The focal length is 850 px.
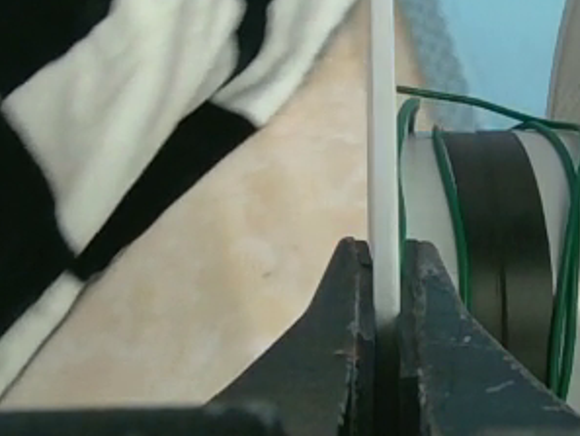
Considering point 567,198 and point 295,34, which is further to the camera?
point 295,34

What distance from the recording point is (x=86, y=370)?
47.3cm

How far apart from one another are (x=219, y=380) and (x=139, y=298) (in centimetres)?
6.4

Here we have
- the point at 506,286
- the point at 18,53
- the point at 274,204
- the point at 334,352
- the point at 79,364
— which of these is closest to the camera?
the point at 334,352

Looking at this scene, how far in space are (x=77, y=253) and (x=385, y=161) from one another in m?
0.359

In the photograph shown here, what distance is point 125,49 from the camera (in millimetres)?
418

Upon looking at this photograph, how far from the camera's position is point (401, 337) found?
10.0 cm

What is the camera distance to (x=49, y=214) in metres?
0.430

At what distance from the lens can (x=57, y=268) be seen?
45.8 centimetres

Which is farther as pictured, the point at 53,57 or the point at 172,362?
the point at 172,362

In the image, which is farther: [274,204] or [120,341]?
[274,204]

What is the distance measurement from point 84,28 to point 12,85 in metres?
0.043

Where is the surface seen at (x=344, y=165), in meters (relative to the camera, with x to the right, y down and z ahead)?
(0.035, -0.034, 0.532)

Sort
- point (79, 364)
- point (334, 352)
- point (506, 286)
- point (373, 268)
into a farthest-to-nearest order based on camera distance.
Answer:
1. point (79, 364)
2. point (506, 286)
3. point (373, 268)
4. point (334, 352)

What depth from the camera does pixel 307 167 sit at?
0.529 m

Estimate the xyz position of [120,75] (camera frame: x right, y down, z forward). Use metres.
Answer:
(-0.082, -0.070, 0.422)

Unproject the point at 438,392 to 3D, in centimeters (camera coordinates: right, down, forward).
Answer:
(1.5, 1.7, 8.3)

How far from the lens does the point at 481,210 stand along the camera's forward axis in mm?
164

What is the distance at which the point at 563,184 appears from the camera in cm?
16.6

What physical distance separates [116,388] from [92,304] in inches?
1.90

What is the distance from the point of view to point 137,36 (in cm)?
41.9

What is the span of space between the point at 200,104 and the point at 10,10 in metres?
0.162

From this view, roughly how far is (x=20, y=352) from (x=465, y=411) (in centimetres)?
41.7
